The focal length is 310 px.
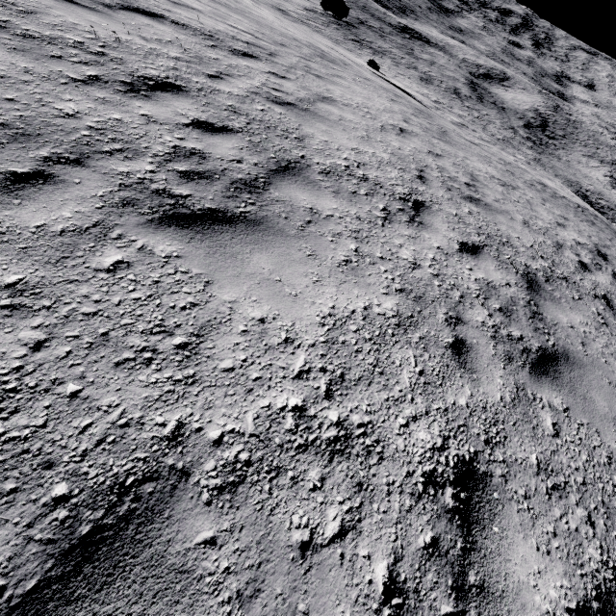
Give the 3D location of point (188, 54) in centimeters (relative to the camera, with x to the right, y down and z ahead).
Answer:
(-219, -464, 564)

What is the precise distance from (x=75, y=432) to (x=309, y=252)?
7.81 ft

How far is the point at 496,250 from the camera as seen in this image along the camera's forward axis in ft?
16.7

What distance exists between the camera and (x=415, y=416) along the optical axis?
7.91 ft

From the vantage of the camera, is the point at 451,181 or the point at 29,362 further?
the point at 451,181

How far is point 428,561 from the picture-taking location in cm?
181

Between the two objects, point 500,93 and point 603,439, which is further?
point 500,93

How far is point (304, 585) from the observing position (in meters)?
1.54

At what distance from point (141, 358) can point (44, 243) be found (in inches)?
45.9

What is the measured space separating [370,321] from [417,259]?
1.50 metres

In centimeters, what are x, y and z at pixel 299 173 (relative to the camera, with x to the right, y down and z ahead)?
(-11, -184, 421)

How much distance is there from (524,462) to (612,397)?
2214 millimetres

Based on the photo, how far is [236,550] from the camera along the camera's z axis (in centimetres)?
154

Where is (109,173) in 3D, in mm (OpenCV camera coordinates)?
(-1855, -1253, 2875)

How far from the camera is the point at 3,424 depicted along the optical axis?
1522 mm

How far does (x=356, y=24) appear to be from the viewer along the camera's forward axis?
2136 inches

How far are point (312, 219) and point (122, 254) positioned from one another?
204cm

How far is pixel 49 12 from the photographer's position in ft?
15.1

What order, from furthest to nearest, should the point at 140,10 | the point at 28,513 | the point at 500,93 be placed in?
1. the point at 500,93
2. the point at 140,10
3. the point at 28,513

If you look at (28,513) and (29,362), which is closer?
(28,513)

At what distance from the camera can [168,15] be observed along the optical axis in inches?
275

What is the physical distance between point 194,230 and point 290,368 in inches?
61.7

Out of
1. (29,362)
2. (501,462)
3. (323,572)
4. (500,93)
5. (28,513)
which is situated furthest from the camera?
(500,93)
